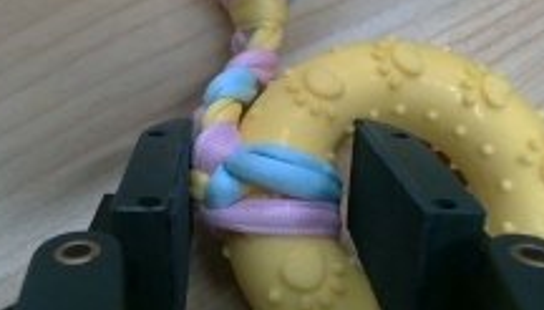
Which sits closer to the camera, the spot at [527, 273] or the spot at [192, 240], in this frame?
the spot at [527, 273]
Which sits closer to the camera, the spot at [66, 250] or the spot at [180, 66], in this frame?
the spot at [66, 250]
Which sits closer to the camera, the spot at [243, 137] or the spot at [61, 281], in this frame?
the spot at [61, 281]
